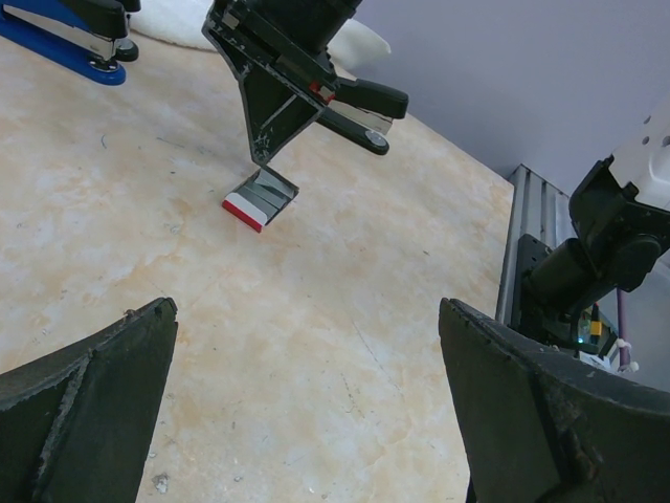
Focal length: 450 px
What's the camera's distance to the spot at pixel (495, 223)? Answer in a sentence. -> The spot at pixel (495, 223) has a depth from the camera of 57.1 cm.
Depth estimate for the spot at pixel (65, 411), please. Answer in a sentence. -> The camera sees the spot at pixel (65, 411) at a depth of 7.8 cm.
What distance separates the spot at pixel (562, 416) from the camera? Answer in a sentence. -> Relative to the camera, the spot at pixel (562, 416) sits at a depth of 8.1 cm.
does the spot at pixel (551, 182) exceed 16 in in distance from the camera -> yes
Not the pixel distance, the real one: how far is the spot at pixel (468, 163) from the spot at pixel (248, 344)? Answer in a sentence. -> The real-world distance between the spot at pixel (468, 163) and the spot at pixel (248, 344) is approximately 47.3 cm.
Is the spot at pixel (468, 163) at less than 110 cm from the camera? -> yes
